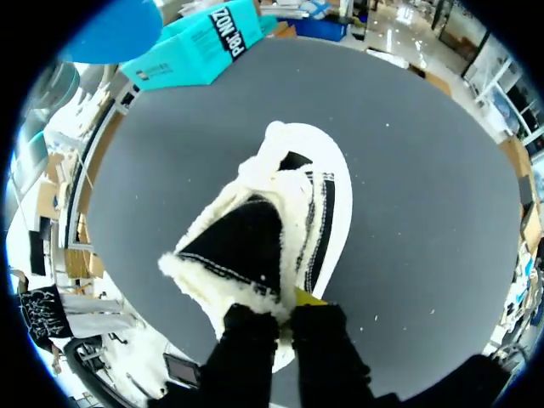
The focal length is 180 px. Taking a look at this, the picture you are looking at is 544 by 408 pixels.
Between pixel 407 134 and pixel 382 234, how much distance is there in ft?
0.521

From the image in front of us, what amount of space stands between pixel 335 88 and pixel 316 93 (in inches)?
1.35

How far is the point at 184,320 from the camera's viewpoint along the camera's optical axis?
208mm

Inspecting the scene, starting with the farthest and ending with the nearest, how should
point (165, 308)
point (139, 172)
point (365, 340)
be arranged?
point (139, 172) > point (165, 308) > point (365, 340)

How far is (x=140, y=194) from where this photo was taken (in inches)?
10.03

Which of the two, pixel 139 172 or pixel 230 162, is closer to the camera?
pixel 230 162

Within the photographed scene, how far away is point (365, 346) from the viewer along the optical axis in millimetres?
168

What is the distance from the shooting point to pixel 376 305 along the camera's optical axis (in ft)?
0.578

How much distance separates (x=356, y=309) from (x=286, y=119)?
0.267 metres

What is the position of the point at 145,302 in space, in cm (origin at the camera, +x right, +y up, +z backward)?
(-24.8, -15.4, -22.3)

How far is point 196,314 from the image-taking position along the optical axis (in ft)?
0.678

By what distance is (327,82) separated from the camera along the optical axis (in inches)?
8.99

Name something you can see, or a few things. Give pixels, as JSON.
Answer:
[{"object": "shoe", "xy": [284, 223]}]

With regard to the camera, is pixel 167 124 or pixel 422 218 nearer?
pixel 422 218

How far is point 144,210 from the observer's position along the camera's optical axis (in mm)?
247

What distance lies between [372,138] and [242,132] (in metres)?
0.184

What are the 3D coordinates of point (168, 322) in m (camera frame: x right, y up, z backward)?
(-0.189, -0.175, -0.211)

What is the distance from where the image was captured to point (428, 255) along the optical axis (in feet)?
0.567
